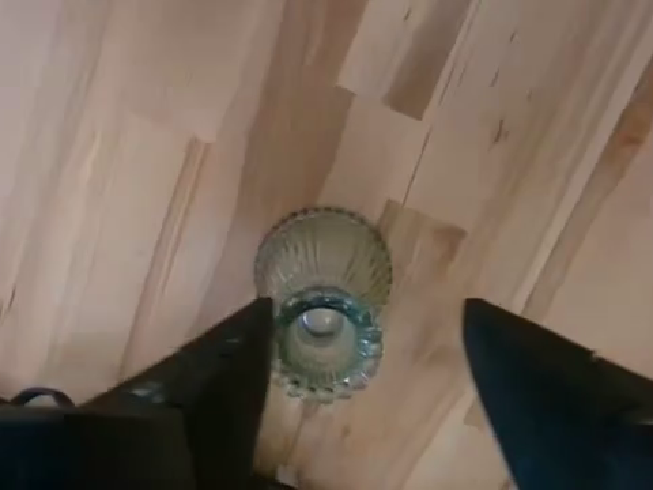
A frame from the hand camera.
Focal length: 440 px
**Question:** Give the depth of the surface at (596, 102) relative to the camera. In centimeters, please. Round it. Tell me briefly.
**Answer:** Depth: 19 centimetres.

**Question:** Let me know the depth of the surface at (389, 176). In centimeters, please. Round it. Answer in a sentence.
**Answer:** The surface at (389, 176) sits about 19 centimetres away.

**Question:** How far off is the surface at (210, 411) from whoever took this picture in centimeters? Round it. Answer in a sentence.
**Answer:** That's 6 centimetres.

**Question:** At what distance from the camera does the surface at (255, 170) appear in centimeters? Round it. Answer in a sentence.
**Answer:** Its depth is about 19 centimetres.

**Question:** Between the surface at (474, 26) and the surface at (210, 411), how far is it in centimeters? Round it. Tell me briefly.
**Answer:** Just about 18 centimetres.

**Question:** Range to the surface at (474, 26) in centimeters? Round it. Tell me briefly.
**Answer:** Around 18 centimetres.

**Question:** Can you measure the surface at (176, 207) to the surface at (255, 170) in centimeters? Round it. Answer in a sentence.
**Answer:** My estimate is 4 centimetres.

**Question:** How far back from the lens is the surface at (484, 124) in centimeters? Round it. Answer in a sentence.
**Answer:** I'd estimate 19 centimetres.

